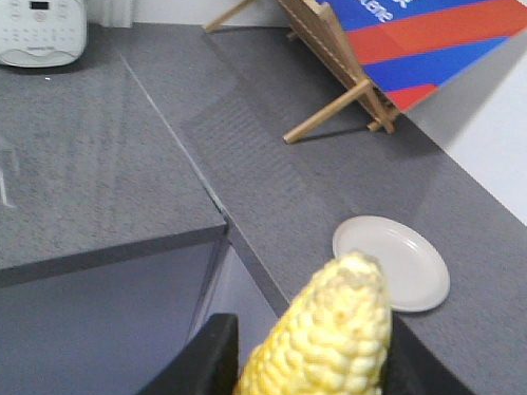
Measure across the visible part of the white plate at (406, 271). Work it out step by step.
Real span: about 20.2 cm
Endpoints: (349, 219), (440, 302)
Span in pixels = sqrt((440 - 349)^2 + (302 - 219)^2) = 123 px
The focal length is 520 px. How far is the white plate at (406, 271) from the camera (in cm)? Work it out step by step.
Depth = focal length * real span / span in pixels = 520 * 20.2 / 123 = 85.4 cm
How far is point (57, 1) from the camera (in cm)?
87.1
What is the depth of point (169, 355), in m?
1.090
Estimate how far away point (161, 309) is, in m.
0.939
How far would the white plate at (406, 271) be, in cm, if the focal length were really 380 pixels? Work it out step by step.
Depth = focal length * real span / span in pixels = 380 * 20.2 / 123 = 62.4 cm
